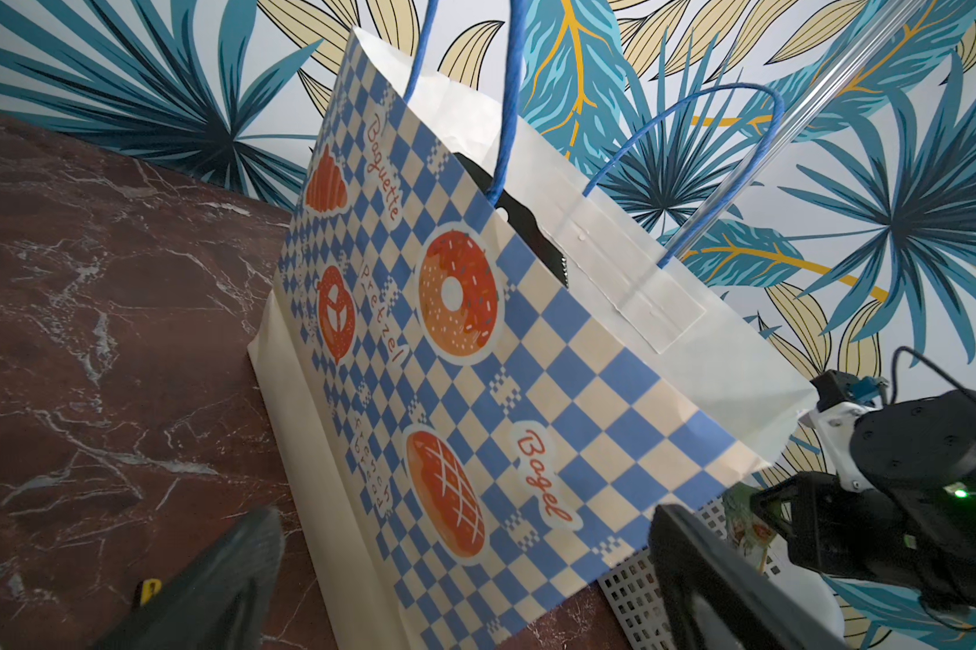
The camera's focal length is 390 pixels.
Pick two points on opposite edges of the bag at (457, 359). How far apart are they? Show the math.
True size: about 25.9 cm
Edge pixels: (342, 485), (608, 196)
Apparent size = sqrt((608 - 342)^2 + (485 - 196)^2) = 393 px
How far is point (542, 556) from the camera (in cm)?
13.7
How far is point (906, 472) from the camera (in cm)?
21.7
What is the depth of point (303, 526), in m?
0.29
